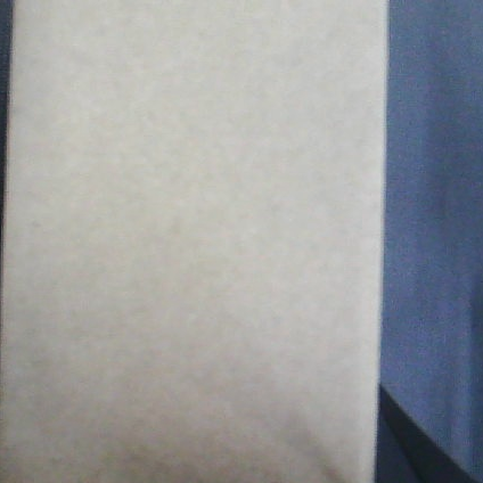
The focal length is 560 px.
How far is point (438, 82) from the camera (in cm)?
26.0
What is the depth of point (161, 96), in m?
0.077
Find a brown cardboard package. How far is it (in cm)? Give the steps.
Position in the image: (194, 217)
Edge pixels: (3, 266), (380, 277)
Size in pixels = √((380 - 3)² + (277 - 266)²) = 377 px
Physical size ≈ 5.1 cm
Distance from the camera = focal length · physical size / size in pixels = 560 · 5.1 / 377 = 7.6 cm
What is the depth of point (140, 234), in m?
0.076
